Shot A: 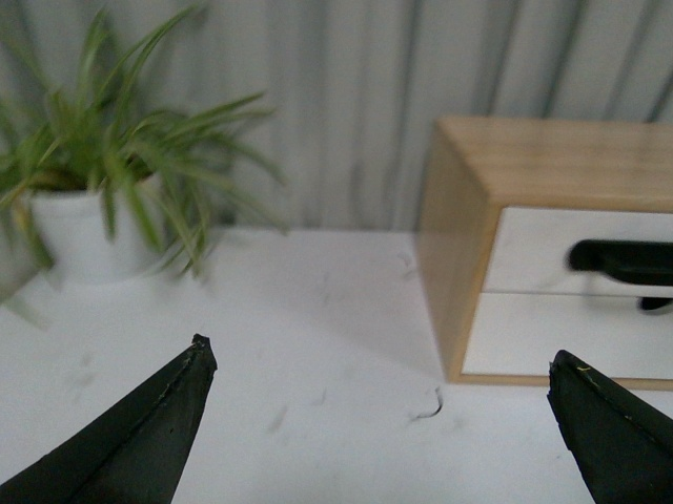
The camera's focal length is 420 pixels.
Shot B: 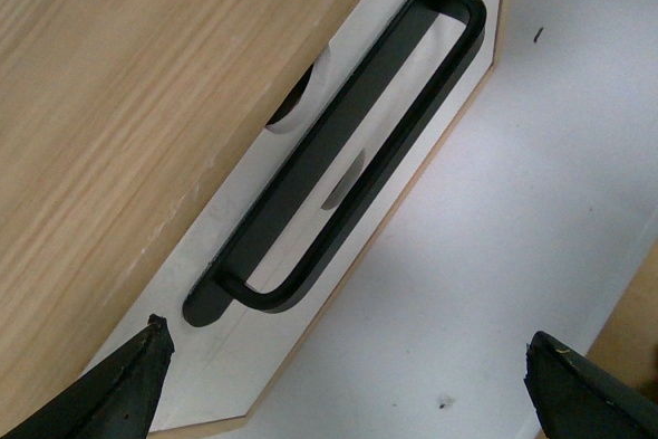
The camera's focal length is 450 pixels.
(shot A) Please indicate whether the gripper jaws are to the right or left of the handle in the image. Left.
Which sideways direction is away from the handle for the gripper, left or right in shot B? Right.
